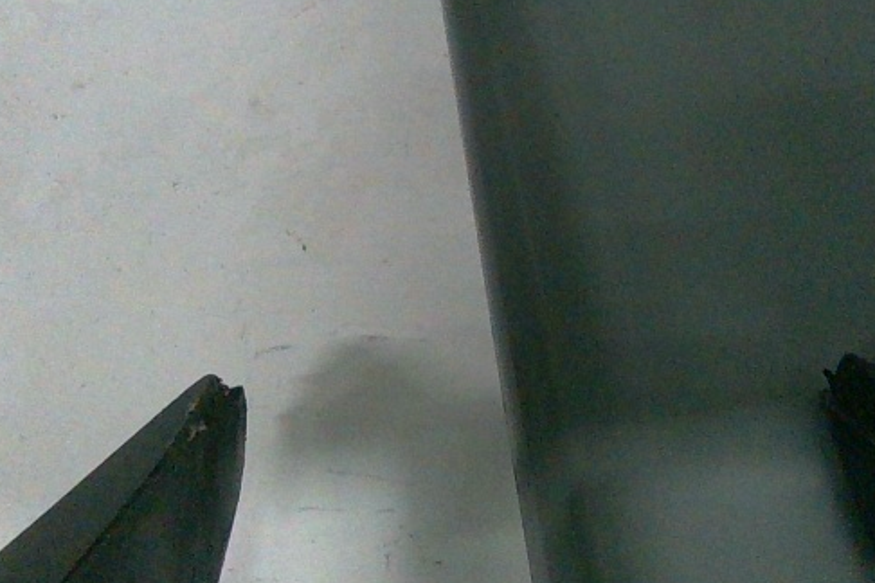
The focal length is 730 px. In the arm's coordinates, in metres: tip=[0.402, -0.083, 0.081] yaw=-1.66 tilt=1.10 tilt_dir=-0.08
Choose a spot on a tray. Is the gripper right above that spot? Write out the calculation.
Tray: at (739, 44)
Spot straight below the gripper: (526, 403)
Offset right in the picture ≈ 0.048 m
Offset up in the picture ≈ 0.074 m
Picture right, in the arm's axes = (cos(yaw), sin(yaw)) = (cos(-1.66), sin(-1.66)) = (-0.089, -0.996)
Picture up, in the arm's axes = (-sin(yaw), cos(yaw)) = (0.996, -0.089)
Move = offset right × picture right + offset up × picture up = 0.048 × (-0.089, -0.996) + 0.074 × (0.996, -0.089) = (0.069, -0.054) m
Goal = tip + move = (0.402, -0.083) + (0.069, -0.054) = (0.471, -0.137) m
Distance to move = √(0.069² + (-0.054)²) = 0.088 m
Lined up (within 0.02 m)? 0.088 ≥ 0.02, so no
